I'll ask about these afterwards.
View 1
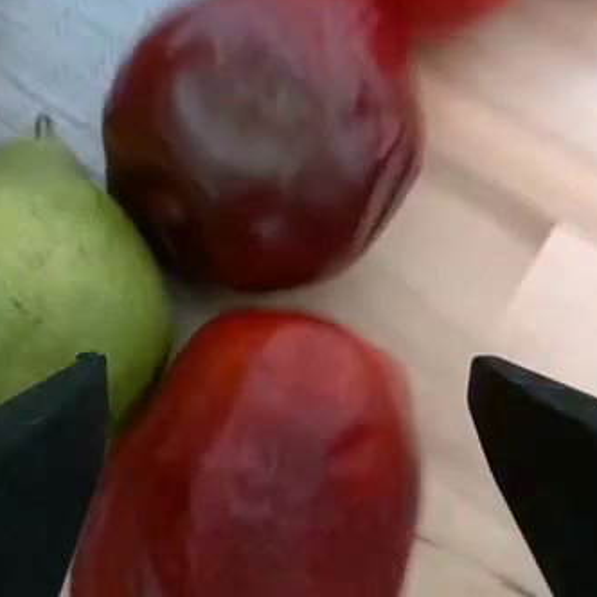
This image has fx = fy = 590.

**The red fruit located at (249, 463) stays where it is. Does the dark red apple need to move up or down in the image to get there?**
Down

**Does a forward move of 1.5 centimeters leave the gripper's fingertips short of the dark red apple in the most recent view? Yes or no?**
Yes

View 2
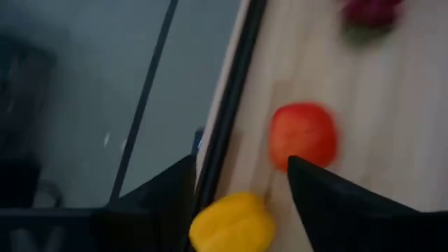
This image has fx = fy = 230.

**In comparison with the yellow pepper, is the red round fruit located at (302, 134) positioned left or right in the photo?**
Right

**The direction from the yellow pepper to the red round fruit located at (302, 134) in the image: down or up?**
Up

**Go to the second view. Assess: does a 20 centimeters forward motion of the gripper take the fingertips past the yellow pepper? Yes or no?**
Yes

